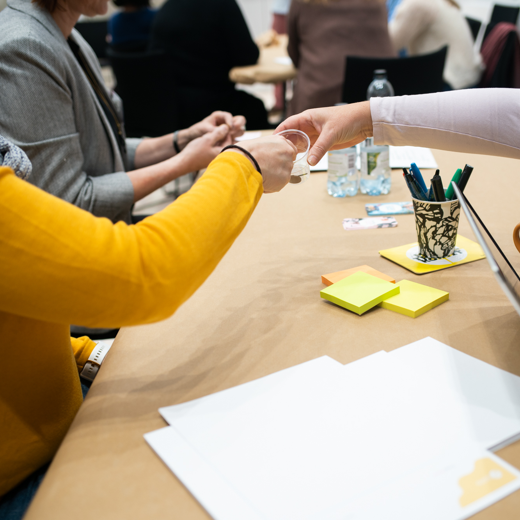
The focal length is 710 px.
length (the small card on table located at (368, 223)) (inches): 3.6
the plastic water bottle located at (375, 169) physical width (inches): 2.1
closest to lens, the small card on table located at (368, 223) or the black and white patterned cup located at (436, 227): black and white patterned cup
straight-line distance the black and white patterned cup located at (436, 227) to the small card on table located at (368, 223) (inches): 7.8
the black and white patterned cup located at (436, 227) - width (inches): 3.2
